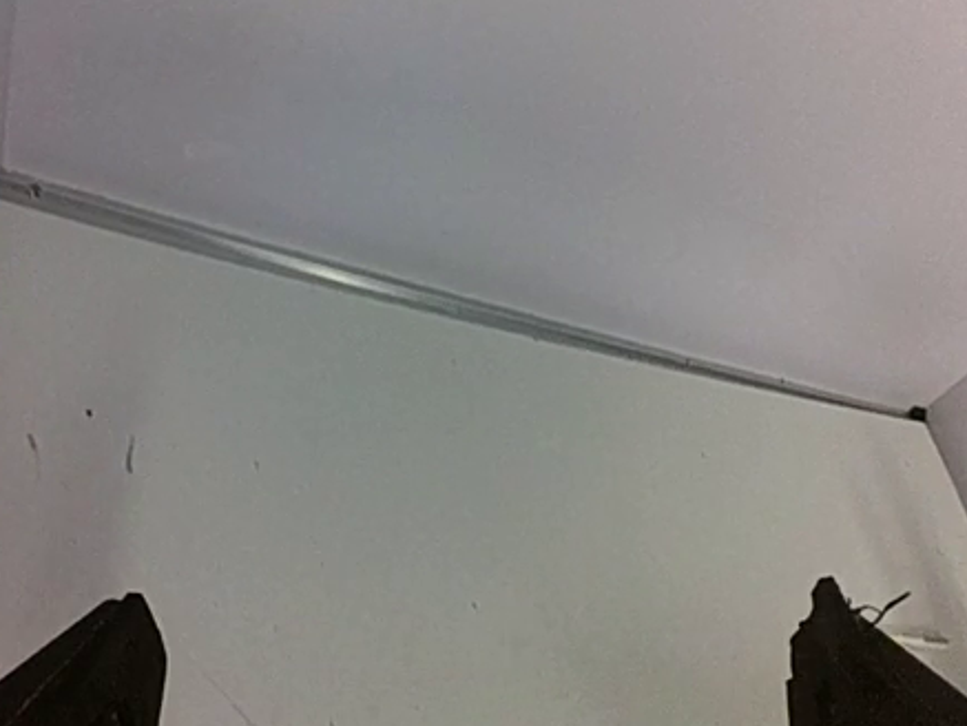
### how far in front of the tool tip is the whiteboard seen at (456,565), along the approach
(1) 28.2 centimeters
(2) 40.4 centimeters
(1) 28.2 centimeters

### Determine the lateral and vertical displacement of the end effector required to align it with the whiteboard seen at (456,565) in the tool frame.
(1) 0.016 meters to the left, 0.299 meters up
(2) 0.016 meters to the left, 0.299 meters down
(2) 0.016 meters to the left, 0.299 meters down

